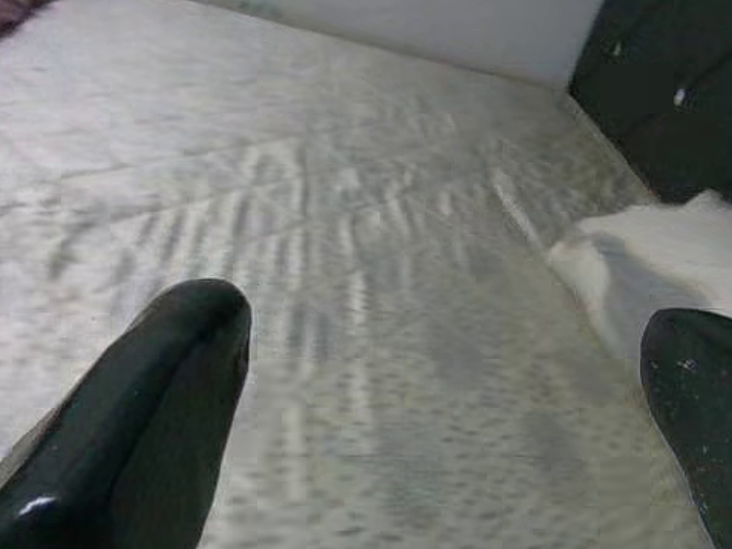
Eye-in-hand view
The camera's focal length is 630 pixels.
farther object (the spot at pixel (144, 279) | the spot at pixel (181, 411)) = spot at pixel (144, 279)
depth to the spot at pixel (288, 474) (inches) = 18.8
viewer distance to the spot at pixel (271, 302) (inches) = 24.9
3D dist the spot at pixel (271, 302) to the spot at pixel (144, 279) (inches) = 4.8
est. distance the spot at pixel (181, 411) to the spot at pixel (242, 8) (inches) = 56.5
